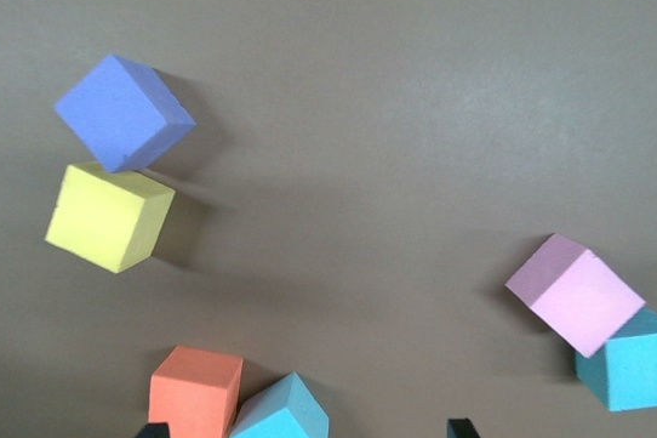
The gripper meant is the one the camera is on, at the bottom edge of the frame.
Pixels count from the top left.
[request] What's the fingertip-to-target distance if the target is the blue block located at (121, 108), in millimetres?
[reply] 269
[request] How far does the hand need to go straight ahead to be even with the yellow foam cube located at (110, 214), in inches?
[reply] 7.4
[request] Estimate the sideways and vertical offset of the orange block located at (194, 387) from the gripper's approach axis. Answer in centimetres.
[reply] 10.3 to the left, then 6.8 down
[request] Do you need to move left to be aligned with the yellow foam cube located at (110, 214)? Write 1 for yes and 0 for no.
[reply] 1
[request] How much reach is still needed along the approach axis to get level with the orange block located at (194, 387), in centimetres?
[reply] 20.1
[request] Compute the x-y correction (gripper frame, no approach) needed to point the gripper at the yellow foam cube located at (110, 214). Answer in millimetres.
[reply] 155 to the left, then 69 up
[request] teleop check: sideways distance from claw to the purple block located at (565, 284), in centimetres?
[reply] 17.7 to the right
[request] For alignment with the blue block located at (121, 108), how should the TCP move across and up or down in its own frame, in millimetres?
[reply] 140 to the left, then 142 up
